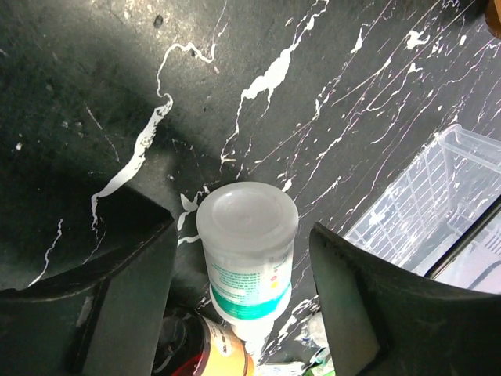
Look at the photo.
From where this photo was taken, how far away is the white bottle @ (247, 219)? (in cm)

The white bottle @ (247, 219) appears at a camera distance of 13.4 cm.

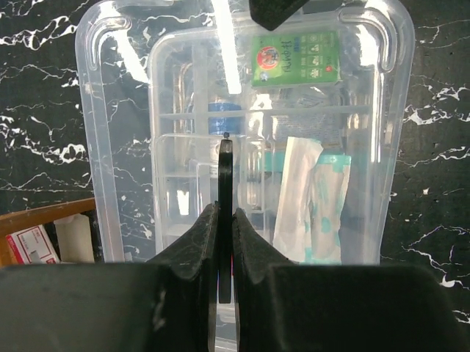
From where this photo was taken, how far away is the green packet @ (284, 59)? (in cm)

The green packet @ (284, 59) appears at a camera distance of 18.7 cm.

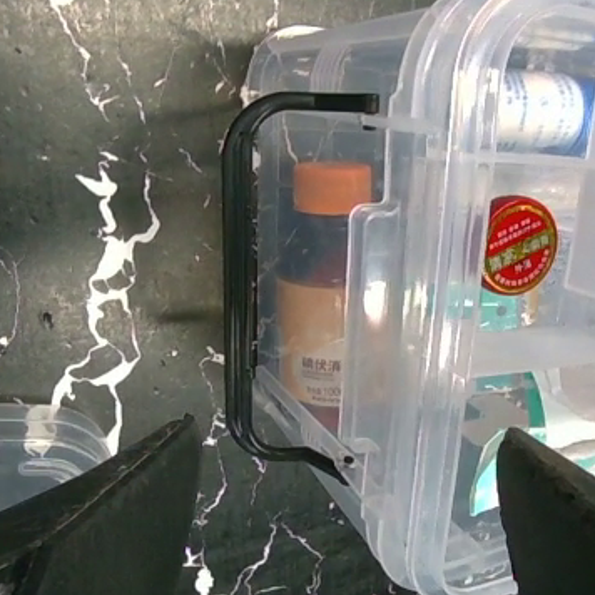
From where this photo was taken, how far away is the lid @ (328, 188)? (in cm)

The lid @ (328, 188) appears at a camera distance of 22.8 cm.

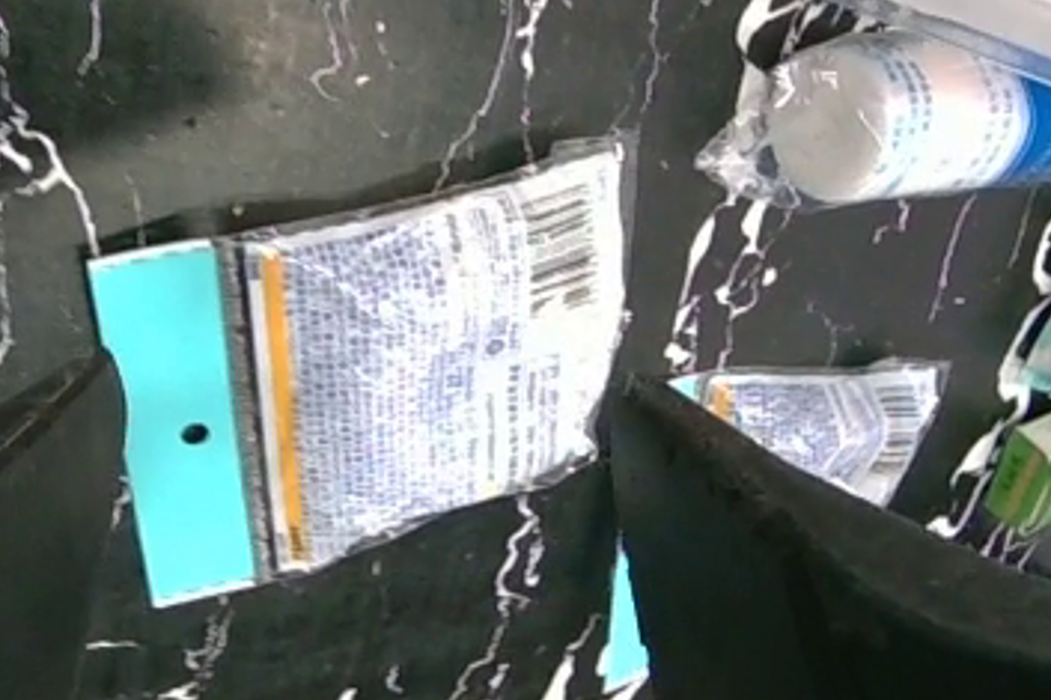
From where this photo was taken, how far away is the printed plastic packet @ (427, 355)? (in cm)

The printed plastic packet @ (427, 355) appears at a camera distance of 20.8 cm.

